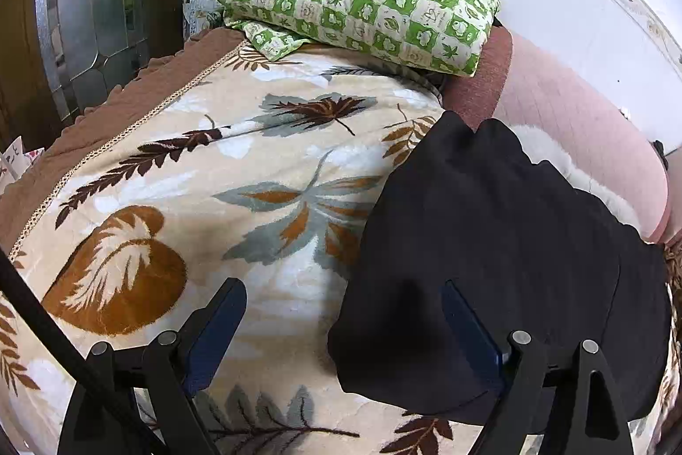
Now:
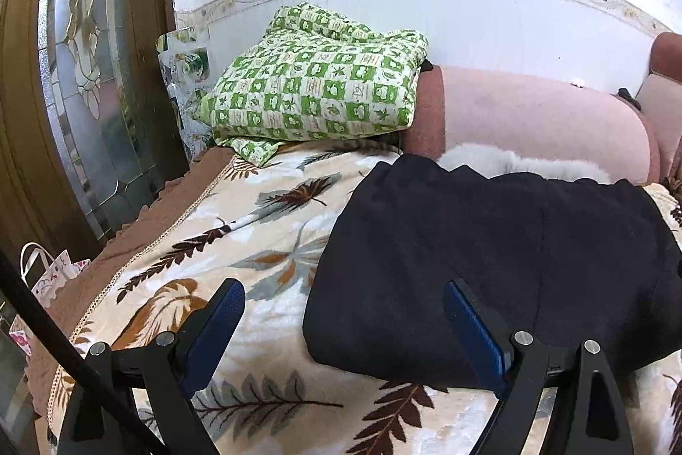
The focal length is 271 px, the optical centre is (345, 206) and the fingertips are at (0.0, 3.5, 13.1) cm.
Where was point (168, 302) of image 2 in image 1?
[119, 246]
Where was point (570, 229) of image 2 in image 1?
[633, 291]
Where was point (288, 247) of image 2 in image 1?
[301, 183]
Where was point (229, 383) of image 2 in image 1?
[208, 395]
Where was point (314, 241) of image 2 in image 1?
[335, 182]
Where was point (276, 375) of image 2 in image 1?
[277, 391]
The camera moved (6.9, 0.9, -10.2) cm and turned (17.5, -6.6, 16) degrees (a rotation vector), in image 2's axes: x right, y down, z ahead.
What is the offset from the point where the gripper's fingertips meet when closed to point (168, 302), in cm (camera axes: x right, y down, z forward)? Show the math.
In image 1: (119, 246)
Lens distortion: noticeable, but triangulation still works here
Without the rotation = (119, 246) rotated by (-17.5, 6.6, -16) degrees = (174, 391)
Disparity in y = 391 - 302 = 89 px
Pixels from centre = 391 - 206 = 185 px
Depth = (focal length * move down - pixels from centre * move ahead) / disparity = (271 * 0.9 - 185 * (-10.2)) / 89 = (243.9 - (-1887)) / 89 = 2130.9 / 89 = 23.9 cm
Right of the camera ~ -19.4 cm
Down from the camera ~ 10.5 cm
Offset = (right, down, depth) - fingertips = (-19.4, 10.5, 23.9) - (0.0, 3.5, 13.1) = (-19.4, 7.0, 10.8) cm
Between the fingers? no
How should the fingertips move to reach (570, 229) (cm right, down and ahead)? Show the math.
In image 1: (633, 291)
Lens distortion: too large to triangulate
Estimated depth ~ 17.7 cm
Right of the camera ~ 19.8 cm
Down from the camera ~ 2.1 cm
Offset = (right, down, depth) - fingertips = (19.8, 2.1, 17.7) - (0.0, 3.5, 13.1) = (19.8, -1.4, 4.6) cm
Between the fingers? no
